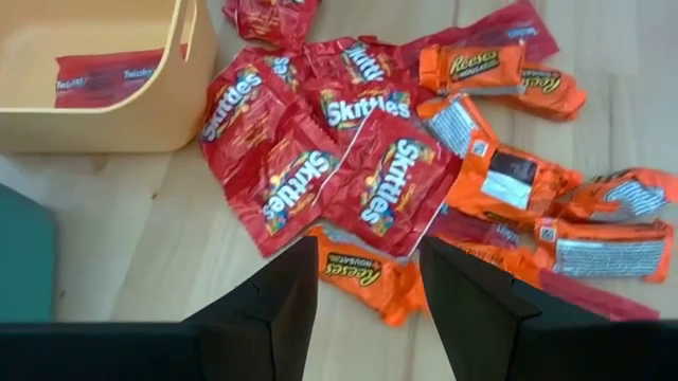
(1) Should a planner that only sees the right half of the picture be able to grasp the yellow bin at pixel (50, 30)?
a) no
b) yes
Solution: a)
(2) With sorted(objs, key=lambda o: o.x), would the yellow bin at pixel (50, 30) appear before or after a detection at the image's centre column?
a) before
b) after
Solution: a)
